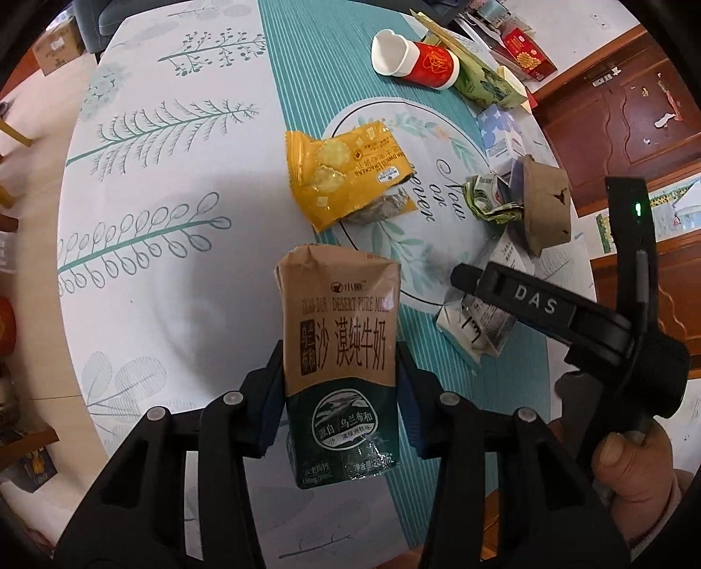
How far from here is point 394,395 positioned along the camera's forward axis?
9.8 cm

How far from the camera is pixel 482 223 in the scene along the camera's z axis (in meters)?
0.234

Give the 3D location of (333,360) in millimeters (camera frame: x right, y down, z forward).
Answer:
(-4, 31, 95)

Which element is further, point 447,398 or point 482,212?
point 482,212

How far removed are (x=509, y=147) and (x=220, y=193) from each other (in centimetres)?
29.1

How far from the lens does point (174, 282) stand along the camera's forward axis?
0.139m

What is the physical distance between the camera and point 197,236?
149mm

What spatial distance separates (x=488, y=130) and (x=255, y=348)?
1.112ft

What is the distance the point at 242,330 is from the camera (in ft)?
0.491

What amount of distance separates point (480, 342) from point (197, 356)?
201 mm

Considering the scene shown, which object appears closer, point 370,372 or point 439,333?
point 370,372

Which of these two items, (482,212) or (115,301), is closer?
(115,301)

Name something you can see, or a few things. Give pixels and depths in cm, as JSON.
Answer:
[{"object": "green carton", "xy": [482, 83], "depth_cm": 22.5}, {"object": "milk carton", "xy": [340, 315], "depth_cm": 9.9}]

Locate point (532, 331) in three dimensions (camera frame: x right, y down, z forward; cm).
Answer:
(20.8, 6.2, 24.3)

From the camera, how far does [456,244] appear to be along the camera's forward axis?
0.711 feet

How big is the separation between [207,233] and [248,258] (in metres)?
0.031

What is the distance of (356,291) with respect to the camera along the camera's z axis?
0.102m

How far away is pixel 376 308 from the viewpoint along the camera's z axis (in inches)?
4.05
